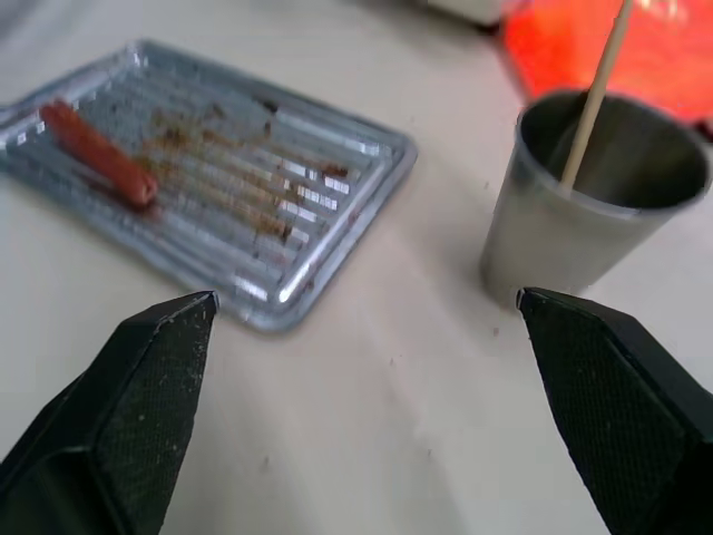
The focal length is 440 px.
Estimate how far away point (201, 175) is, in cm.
24.5
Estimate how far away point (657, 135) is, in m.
0.16
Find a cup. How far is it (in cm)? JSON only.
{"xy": [592, 202], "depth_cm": 13.5}
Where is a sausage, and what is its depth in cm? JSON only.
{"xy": [98, 155], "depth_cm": 23.3}
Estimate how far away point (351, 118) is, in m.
0.27
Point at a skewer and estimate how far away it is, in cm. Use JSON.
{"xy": [594, 88], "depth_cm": 15.4}
